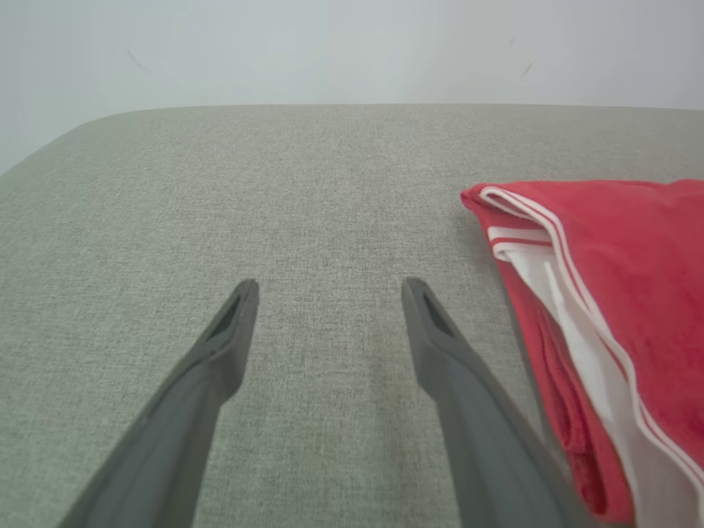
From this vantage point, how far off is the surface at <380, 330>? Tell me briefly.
15.9 centimetres or so.

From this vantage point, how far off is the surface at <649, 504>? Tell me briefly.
10.9 centimetres or so.

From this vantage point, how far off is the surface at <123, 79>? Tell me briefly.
54.1 centimetres or so.

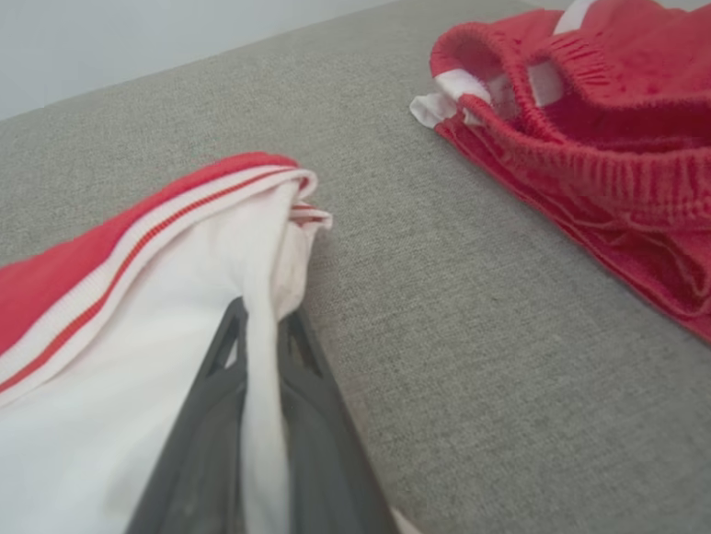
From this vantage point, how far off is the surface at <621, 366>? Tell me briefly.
13.1 centimetres or so.

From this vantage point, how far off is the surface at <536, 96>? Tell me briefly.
18.3 centimetres or so.

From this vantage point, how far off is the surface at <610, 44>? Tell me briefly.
18.0 centimetres or so.

